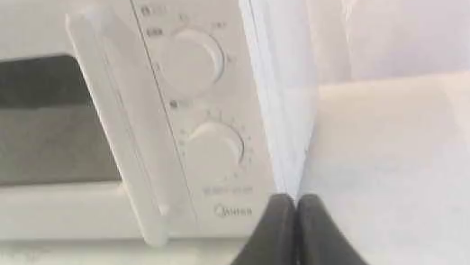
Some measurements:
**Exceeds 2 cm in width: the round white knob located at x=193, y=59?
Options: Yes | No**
Yes

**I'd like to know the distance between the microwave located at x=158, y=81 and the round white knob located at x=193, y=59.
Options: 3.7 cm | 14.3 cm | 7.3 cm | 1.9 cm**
3.7 cm

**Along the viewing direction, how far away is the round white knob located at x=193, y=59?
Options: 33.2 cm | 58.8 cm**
33.2 cm

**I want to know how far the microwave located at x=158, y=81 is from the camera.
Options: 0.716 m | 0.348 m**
0.348 m

